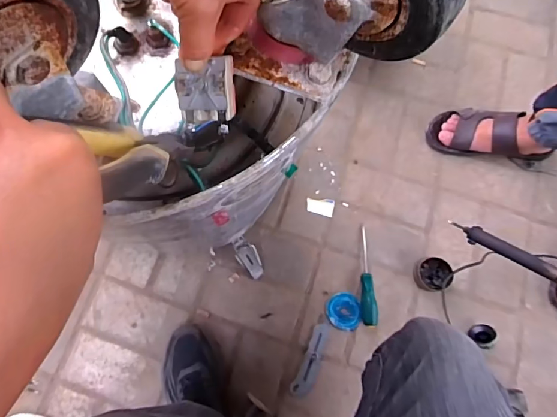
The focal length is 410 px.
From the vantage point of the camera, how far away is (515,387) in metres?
0.826

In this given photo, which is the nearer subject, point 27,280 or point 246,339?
point 27,280

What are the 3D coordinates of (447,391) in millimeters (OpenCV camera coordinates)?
(209, 227, 572)

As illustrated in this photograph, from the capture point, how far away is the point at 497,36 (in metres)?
1.000

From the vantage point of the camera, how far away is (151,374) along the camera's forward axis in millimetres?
783

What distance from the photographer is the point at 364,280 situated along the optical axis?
0.842 metres

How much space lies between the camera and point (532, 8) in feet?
3.375

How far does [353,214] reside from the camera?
34.63 inches

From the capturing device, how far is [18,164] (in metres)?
0.115

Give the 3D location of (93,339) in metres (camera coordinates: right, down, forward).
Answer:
(-0.361, 0.250, 0.784)

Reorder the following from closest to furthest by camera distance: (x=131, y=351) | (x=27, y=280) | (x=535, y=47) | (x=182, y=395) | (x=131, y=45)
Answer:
(x=27, y=280), (x=131, y=45), (x=182, y=395), (x=131, y=351), (x=535, y=47)

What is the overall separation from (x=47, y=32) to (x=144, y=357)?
73.1cm

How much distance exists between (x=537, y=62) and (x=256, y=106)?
2.893 ft

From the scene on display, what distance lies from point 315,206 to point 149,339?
0.423 m

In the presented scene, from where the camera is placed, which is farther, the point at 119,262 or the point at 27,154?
the point at 119,262

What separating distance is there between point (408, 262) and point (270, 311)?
29.4 cm

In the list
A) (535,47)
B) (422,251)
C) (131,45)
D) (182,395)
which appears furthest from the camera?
(535,47)

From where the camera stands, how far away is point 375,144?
3.039 feet

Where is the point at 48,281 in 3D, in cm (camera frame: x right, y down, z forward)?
(-6.9, 2.1, 11.7)

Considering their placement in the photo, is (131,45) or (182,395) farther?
(182,395)

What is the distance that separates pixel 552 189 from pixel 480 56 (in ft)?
1.093

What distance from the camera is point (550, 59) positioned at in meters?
1.005

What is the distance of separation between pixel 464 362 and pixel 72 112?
1.909ft
